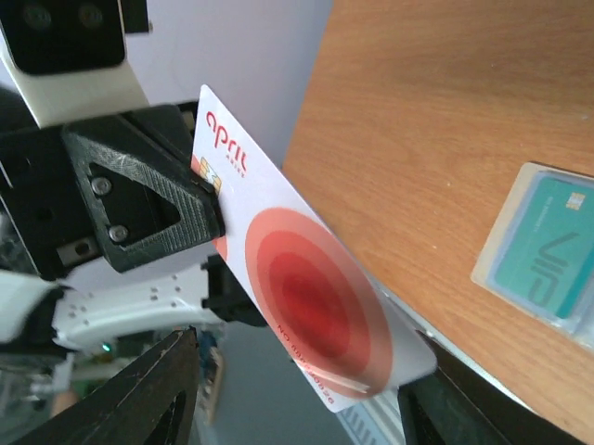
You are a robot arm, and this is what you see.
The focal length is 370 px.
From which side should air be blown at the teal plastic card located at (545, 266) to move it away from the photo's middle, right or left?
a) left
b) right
a
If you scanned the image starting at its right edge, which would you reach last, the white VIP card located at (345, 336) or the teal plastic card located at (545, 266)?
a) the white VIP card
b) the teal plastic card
a
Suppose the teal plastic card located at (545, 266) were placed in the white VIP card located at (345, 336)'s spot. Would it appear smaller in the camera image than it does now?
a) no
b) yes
a
